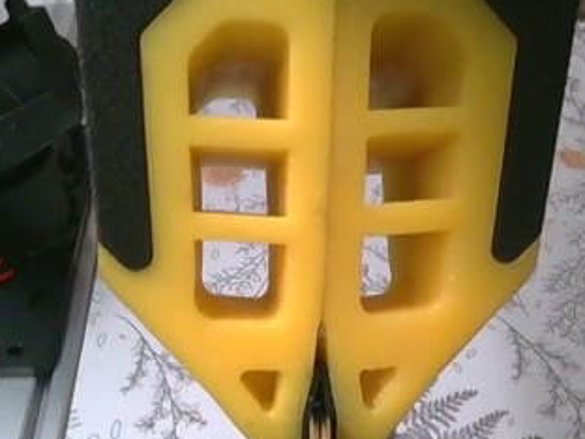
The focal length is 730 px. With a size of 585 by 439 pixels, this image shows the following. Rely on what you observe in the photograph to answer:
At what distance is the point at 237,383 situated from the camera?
0.286 feet

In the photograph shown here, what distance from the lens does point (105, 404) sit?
1.217ft

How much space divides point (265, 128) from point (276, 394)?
1.31 inches

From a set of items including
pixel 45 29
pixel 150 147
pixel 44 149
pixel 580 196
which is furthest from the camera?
pixel 580 196

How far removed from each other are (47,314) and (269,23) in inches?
14.05

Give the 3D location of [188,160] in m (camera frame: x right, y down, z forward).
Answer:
(-0.011, -0.006, 0.078)

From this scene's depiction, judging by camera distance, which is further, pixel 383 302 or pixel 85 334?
pixel 85 334

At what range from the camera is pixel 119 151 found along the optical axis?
7.7 centimetres

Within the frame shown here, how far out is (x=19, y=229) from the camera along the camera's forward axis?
403 mm

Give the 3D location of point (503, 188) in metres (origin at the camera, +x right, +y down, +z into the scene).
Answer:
(0.024, -0.003, 0.083)

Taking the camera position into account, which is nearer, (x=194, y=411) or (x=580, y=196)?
(x=194, y=411)

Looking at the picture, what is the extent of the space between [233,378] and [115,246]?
0.069 ft

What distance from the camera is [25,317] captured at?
39.8 centimetres

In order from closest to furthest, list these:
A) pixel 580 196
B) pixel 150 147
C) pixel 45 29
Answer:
pixel 150 147
pixel 45 29
pixel 580 196

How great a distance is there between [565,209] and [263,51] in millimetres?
427

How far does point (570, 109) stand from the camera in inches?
21.34

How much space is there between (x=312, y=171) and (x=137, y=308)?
25mm

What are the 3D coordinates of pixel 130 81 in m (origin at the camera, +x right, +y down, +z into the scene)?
(-0.017, -0.014, 0.075)

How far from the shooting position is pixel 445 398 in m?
0.372

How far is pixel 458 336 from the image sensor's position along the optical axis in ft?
0.291

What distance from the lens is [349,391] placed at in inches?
3.53
